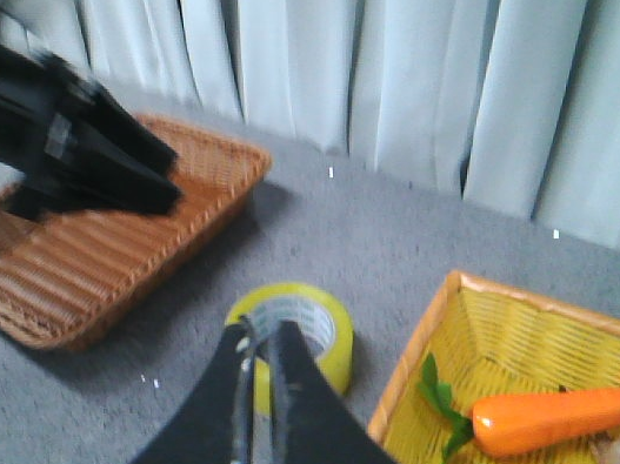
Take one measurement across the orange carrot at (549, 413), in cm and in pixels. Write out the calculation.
Physical size ≈ 3.5 cm
Opposite edges: (548, 393), (551, 444)
Size in the image = √((551 − 548)² + (444 − 393)²) = 51 px
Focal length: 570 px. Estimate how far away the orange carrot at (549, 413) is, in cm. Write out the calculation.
Depth = focal length × physical size ÷ size in the image = 570 × 3.5 ÷ 51 = 39.1 cm
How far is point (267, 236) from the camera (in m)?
0.65
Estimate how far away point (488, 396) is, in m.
0.43
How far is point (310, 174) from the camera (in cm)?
74.4
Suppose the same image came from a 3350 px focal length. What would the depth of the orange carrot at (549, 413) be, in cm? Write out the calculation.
Depth = focal length × physical size ÷ size in the image = 3350 × 3.5 ÷ 51 = 229.9 cm
